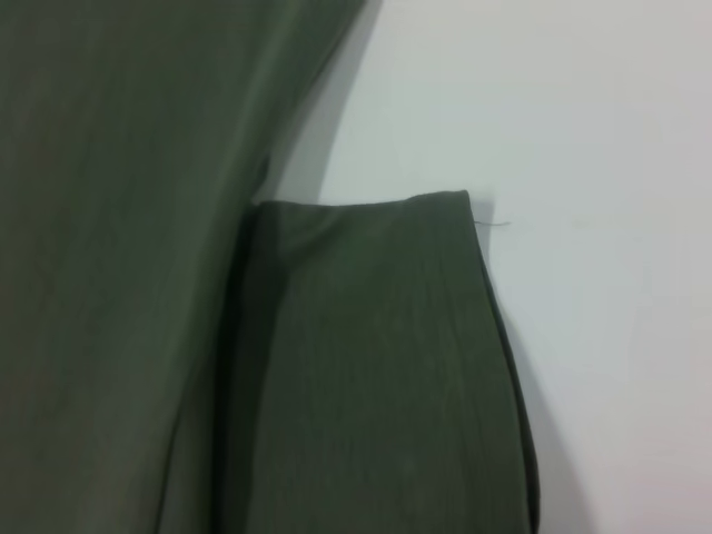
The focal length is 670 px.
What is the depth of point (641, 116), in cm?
25.5
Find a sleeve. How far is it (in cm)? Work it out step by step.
Pixel: (378, 368)
Edges: (217, 362), (513, 362)
Apparent size = 513 − 217 = 296 px
Physical size ≈ 9.9 cm
Depth = focal length × physical size / apparent size = 670 × 9.9 / 296 = 22.4 cm
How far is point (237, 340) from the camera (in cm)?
23.3
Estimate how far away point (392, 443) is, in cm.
21.1
